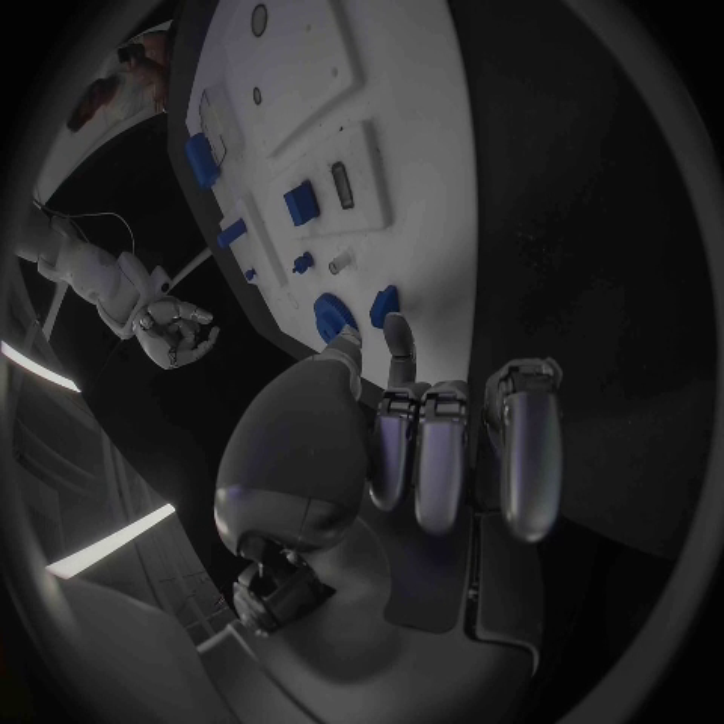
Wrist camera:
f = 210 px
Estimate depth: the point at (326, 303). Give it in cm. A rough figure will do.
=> 21
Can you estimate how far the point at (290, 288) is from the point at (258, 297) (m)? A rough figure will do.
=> 0.22
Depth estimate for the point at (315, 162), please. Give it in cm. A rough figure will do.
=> 11
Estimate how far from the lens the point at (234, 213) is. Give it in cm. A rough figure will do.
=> 21
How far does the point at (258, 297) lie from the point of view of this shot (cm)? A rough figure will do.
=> 43
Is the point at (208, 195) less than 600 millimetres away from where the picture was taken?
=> Yes
